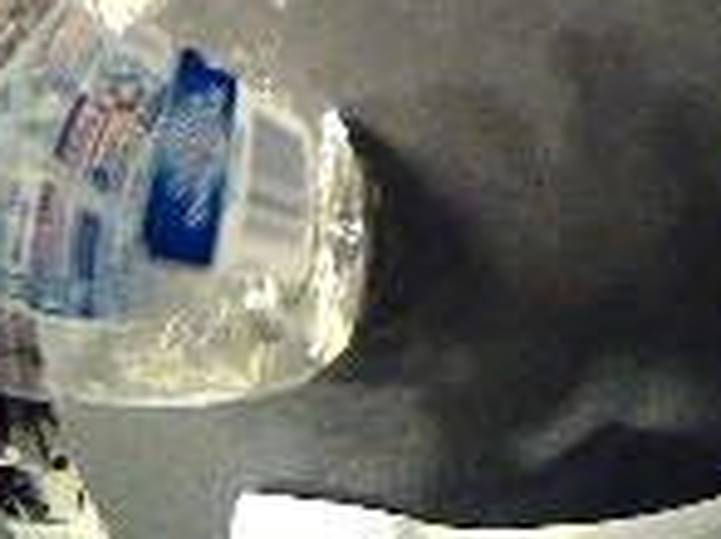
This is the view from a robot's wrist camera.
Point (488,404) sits 11.9 cm from the camera.
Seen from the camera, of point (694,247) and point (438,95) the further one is point (438,95).
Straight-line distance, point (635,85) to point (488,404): 12.4 cm.
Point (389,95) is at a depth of 14.4 cm.
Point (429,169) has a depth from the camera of 13.3 cm.
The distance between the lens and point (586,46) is 10.7 cm.
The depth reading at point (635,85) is 9.9 cm.
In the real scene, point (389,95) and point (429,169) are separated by 4.0 cm, point to point.
